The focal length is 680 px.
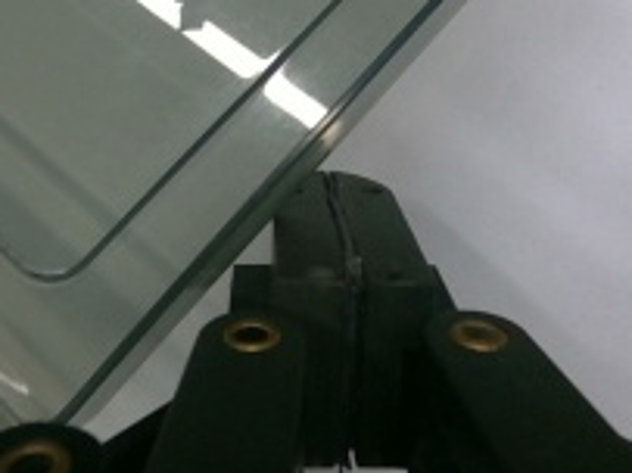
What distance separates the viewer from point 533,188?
12.2cm

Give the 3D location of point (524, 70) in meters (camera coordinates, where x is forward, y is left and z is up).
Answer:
(0.127, -0.039, 0.031)

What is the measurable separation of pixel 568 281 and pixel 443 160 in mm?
29

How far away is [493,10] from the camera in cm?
12.9

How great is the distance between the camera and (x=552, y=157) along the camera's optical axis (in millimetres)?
123

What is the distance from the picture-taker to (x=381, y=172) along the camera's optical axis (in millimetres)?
118

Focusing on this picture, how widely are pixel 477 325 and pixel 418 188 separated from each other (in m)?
0.05

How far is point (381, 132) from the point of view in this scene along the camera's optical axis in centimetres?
12.0

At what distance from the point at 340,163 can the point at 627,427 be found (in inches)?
2.49

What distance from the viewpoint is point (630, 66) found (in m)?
0.13

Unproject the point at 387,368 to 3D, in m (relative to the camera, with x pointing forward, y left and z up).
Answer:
(0.078, -0.008, -0.015)

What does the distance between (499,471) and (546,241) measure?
0.07 m

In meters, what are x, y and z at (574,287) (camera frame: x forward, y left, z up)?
(0.118, -0.043, -0.008)

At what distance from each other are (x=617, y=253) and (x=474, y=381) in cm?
6.8

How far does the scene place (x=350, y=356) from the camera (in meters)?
0.08

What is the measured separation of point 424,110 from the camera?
0.406ft

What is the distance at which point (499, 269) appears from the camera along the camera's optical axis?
0.387 feet
